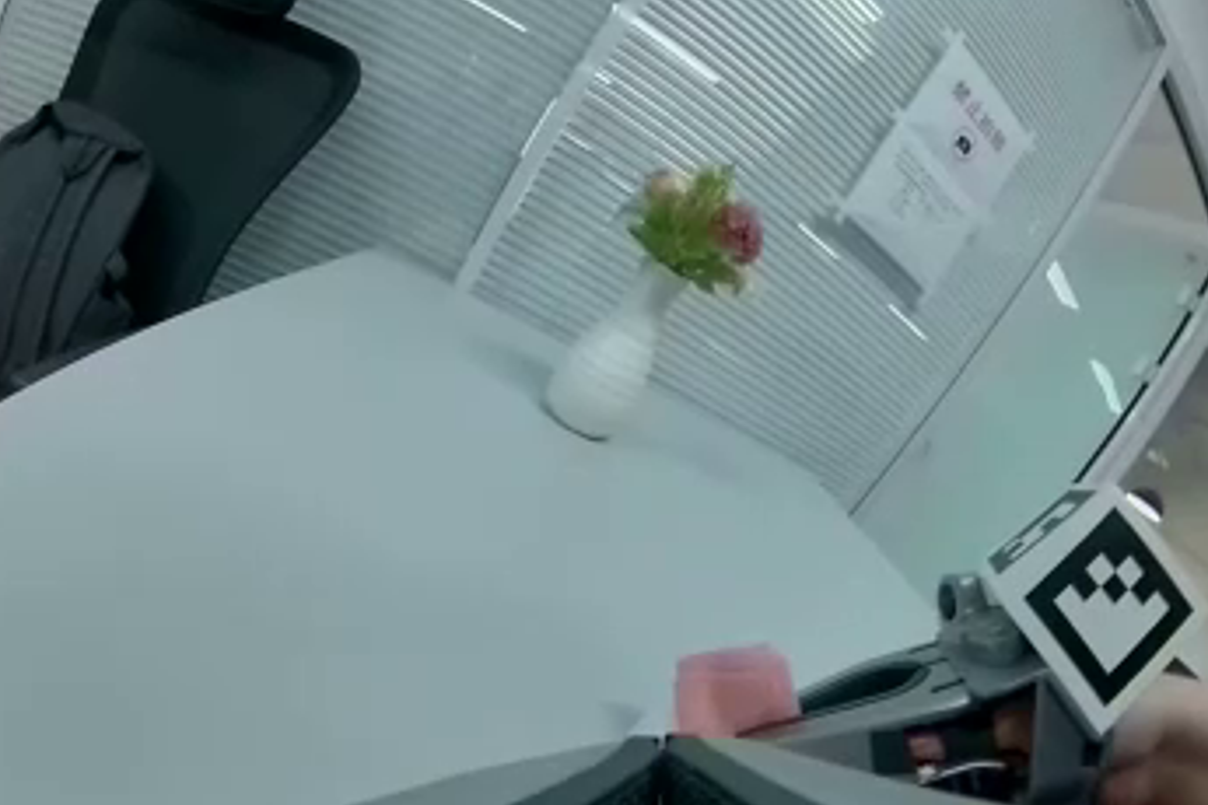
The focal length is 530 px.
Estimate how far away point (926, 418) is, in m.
1.347
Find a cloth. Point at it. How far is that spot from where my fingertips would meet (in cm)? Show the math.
Where the fingertips would meet: pixel (712, 722), depth ~ 11.0 cm
Cloth: pixel (733, 684), depth ~ 22.5 cm
Ahead = object depth - fingertip depth = 22.5 - 11.0 = 11.5 cm
Right of the fingertips ~ 1.8 cm
Down from the fingertips ~ 3.8 cm
Total distance = sqrt(ahead**2 + right**2 + down**2) = sqrt(11.5**2 + 1.8**2 + 3.8**2) = 12.2 cm
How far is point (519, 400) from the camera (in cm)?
57.5
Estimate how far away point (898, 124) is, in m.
0.931
